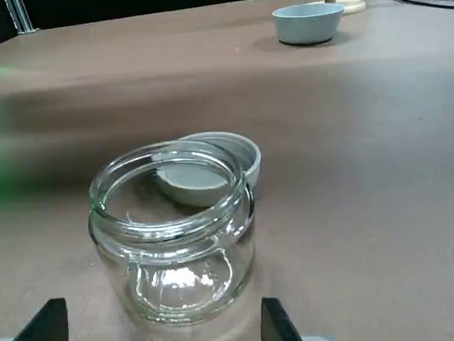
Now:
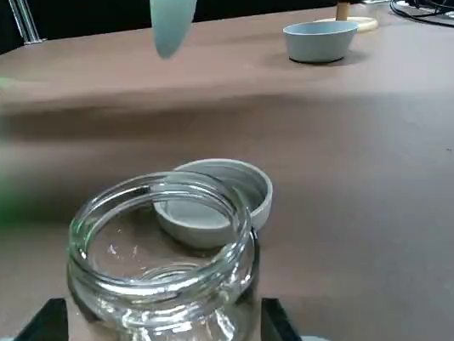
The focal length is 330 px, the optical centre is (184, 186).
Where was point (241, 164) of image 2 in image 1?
[233, 136]
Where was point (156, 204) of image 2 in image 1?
[159, 172]
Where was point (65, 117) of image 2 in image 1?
[65, 102]
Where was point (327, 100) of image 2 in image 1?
[314, 79]
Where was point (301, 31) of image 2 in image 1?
[290, 14]
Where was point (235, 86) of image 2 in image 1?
[227, 68]
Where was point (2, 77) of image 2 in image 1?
[0, 67]
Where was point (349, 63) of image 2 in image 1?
[336, 44]
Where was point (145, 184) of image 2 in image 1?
[147, 152]
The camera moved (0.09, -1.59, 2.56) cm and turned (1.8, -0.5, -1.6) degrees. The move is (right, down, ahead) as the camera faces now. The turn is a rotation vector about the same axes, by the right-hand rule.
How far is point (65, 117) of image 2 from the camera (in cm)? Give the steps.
In image 1: (65, 102)
Lens distortion: small
Corrected for the turn = (65, 102) rotated by (-1.8, 0.5, 1.6) degrees = (71, 110)
Disparity in y = 110 − 117 = -7 px, too small to triangulate
Estimated depth ≈ 46.0 cm
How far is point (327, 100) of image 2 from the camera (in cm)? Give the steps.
In image 1: (314, 79)
Lens distortion: small
Corrected for the turn = (314, 79) rotated by (-1.8, 0.5, 1.6) degrees = (319, 94)
Disparity in x = 319 − 327 = -8 px, too small to triangulate
Estimated depth ≈ 40.3 cm
